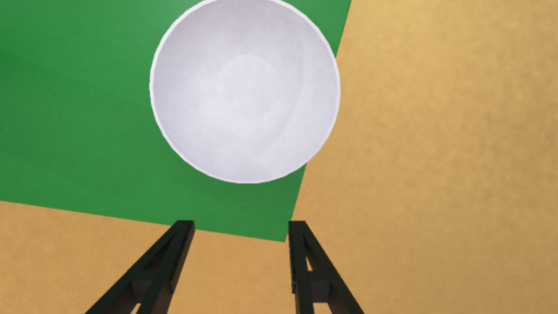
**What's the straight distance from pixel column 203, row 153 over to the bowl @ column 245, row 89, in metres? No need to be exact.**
Around 0.09 m

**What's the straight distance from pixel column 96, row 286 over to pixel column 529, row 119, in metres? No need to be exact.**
Around 2.25 m

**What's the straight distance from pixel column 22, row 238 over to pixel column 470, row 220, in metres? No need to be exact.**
Around 2.20 m

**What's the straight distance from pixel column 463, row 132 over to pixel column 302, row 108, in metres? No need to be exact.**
Around 1.36 m

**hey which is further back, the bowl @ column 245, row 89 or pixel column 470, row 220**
Pixel column 470, row 220

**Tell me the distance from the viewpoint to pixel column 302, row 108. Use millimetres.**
Around 365 mm

